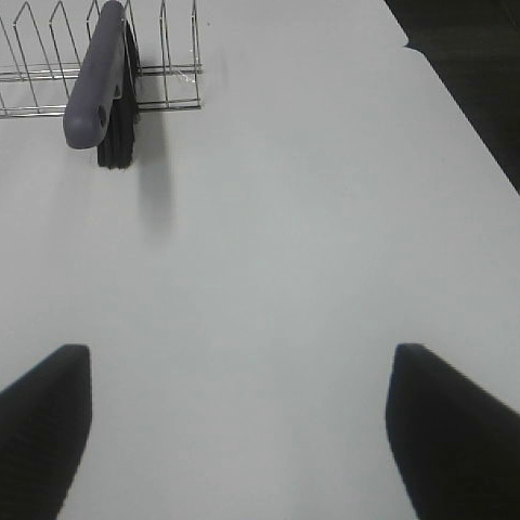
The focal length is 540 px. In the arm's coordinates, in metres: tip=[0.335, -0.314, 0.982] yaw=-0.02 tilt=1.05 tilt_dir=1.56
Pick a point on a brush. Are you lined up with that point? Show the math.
Brush: pixel (99, 81)
Going straight down, the gripper lands: below the picture
Gap right in the picture ~ -0.109 m
Gap up in the picture ~ 0.326 m
Picture right, in the arm's axes = (cos(yaw), sin(yaw)) = (cos(-0.02), sin(-0.02)) = (1.000, -0.020)
Picture up, in the arm's axes = (-sin(yaw), cos(yaw)) = (0.020, 1.000)
Move = gap right * picture right + gap up * picture up = -0.109 * (1.000, -0.020) + 0.326 * (0.020, 1.000) = (-0.102, 0.328) m
Goal = tip + move = (0.335, -0.314) + (-0.102, 0.328) = (0.233, 0.014) m
Distance to move = sqrt((-0.102)**2 + 0.328**2) = 0.343 m
Lined up (within 0.02 m)? 0.343 >= 0.02, so no
